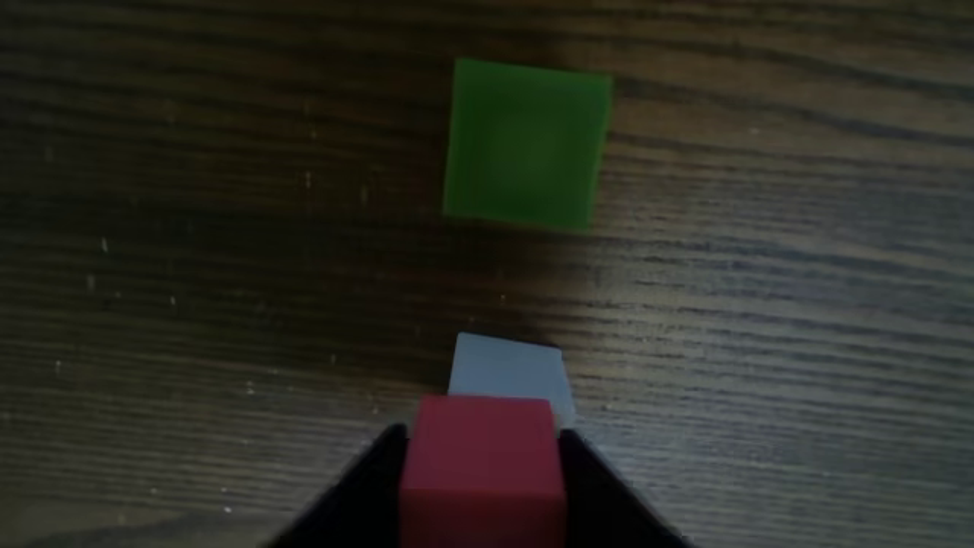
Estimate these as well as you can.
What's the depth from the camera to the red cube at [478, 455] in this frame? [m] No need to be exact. about 0.08 m
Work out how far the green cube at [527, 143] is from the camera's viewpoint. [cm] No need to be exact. about 8 cm
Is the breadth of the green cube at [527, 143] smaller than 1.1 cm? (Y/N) N
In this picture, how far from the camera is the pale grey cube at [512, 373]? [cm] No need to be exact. about 11 cm
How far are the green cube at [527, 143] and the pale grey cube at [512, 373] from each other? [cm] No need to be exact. about 5 cm
